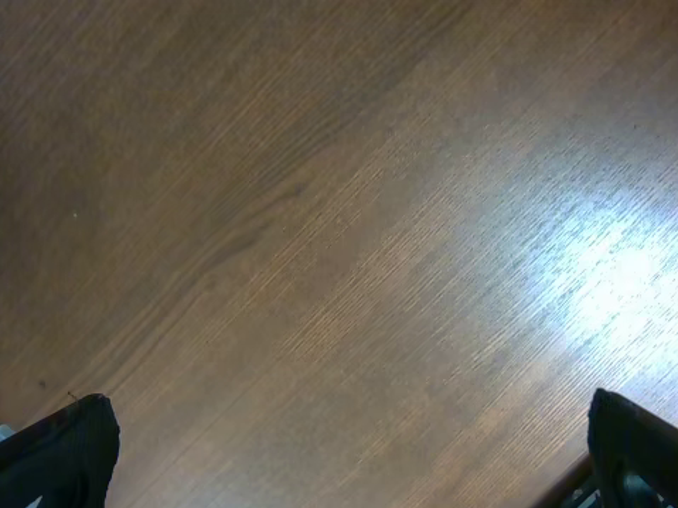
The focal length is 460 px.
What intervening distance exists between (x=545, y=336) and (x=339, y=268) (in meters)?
0.17

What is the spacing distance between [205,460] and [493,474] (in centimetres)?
22.7

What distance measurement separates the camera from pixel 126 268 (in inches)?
13.04

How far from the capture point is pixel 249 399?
34.9 centimetres

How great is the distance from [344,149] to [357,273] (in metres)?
0.09

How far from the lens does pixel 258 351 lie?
1.129 feet

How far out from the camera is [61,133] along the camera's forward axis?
0.32m

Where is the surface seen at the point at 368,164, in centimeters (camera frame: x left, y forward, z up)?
(-2.1, 32.7, 6.3)

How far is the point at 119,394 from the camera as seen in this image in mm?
345

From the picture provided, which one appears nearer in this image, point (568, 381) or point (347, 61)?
point (347, 61)

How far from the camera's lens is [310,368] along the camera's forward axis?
347 millimetres

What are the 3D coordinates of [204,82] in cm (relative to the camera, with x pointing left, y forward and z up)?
(9.3, 31.5, 11.8)

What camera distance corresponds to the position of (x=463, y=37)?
31.7cm

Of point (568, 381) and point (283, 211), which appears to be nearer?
point (283, 211)

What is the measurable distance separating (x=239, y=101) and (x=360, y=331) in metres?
0.19

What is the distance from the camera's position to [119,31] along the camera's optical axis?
1.010 feet

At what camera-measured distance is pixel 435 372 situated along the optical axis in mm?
352

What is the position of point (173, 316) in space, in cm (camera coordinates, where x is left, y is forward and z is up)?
(12.2, 33.8, -4.6)

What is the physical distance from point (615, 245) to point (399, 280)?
0.536 feet

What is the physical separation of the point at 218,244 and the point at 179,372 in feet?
0.34

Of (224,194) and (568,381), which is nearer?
(224,194)
